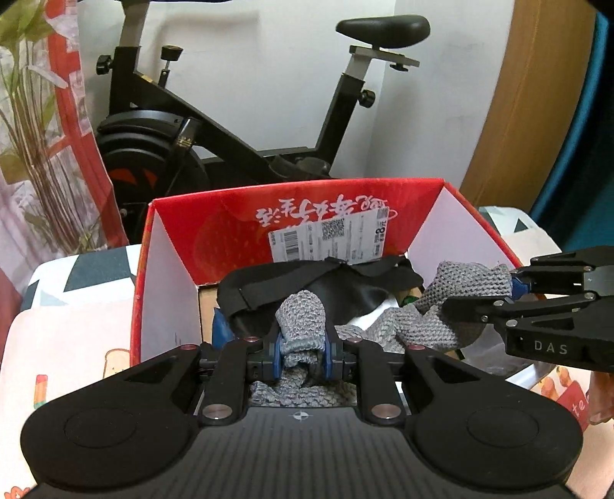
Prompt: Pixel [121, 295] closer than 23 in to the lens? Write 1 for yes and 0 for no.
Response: 1

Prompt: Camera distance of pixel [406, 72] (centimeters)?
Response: Depth: 76.2 cm.

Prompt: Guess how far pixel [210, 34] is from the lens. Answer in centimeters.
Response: 66.6 cm, roughly.

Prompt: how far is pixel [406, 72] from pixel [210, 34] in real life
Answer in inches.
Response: Estimated: 25.5 in.

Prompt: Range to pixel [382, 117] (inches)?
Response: 38.4 in, roughly.

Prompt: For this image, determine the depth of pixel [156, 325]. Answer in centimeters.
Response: 16.5 cm.

